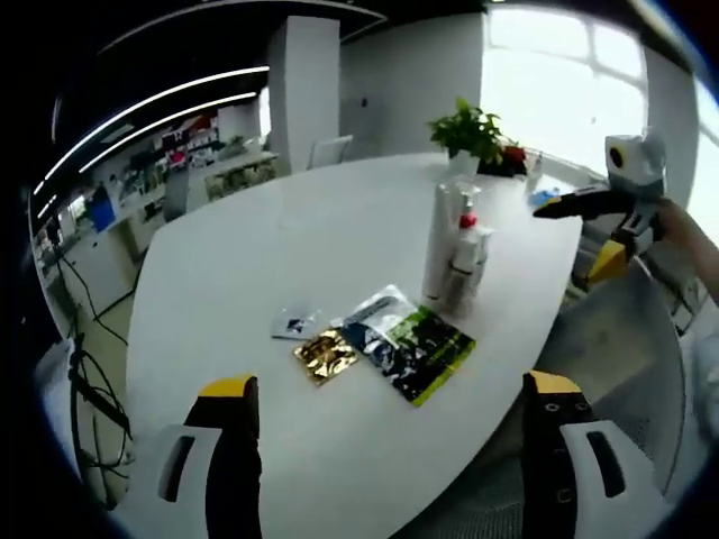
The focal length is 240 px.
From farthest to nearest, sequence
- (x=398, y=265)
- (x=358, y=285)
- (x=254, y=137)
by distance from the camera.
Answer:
(x=254, y=137)
(x=398, y=265)
(x=358, y=285)

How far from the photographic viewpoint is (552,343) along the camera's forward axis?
10.98 inches

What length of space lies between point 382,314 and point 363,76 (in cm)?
341.2

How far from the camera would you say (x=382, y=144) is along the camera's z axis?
277.9 cm

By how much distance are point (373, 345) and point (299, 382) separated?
0.330ft

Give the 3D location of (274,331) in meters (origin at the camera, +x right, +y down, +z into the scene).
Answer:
(-0.148, 0.076, 0.297)

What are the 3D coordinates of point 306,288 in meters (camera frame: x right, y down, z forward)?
(-0.124, 0.018, 0.371)

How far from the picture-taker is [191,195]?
1.496m

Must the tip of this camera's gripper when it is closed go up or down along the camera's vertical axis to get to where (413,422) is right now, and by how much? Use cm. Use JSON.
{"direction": "down", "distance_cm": 9.7}

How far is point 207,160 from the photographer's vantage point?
3339mm

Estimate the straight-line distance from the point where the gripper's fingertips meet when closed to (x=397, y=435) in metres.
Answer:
0.128

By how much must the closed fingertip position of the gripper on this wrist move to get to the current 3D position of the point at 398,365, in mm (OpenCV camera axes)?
(20, 51, 135)

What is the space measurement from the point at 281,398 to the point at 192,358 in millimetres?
162

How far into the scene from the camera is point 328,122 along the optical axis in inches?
92.64

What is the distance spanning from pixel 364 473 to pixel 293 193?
0.837 m

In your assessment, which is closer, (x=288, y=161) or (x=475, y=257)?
(x=475, y=257)

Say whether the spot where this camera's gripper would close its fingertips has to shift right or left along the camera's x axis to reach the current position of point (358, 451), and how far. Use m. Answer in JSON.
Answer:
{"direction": "left", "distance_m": 0.020}

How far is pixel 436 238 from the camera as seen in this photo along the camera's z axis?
25.5 cm

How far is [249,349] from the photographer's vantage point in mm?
270

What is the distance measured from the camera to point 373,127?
270.9cm

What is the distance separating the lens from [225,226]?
588 millimetres

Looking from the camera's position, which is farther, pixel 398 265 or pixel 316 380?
pixel 398 265

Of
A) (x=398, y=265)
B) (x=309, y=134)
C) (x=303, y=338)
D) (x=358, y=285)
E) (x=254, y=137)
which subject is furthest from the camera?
(x=254, y=137)

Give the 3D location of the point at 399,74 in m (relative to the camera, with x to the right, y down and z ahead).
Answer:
(0.198, -2.422, 2.084)

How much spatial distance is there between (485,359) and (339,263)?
29.1 cm

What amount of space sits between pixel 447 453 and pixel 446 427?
2.9cm

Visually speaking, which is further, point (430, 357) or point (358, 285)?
point (358, 285)
